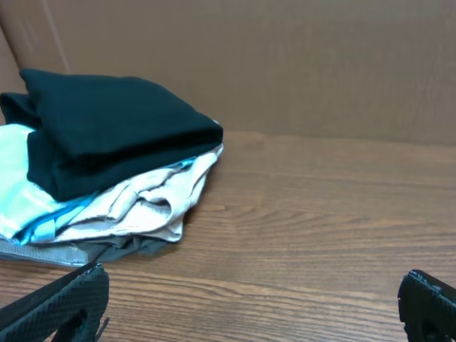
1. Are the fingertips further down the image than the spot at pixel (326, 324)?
No.
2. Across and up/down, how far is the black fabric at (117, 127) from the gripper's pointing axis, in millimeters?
Go 152 mm to the left and 32 mm down.
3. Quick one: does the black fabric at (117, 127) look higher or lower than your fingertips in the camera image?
In the camera image, the black fabric at (117, 127) appears higher than the fingertips.
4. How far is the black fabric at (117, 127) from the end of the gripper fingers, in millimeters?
Around 295 mm, I'd say.
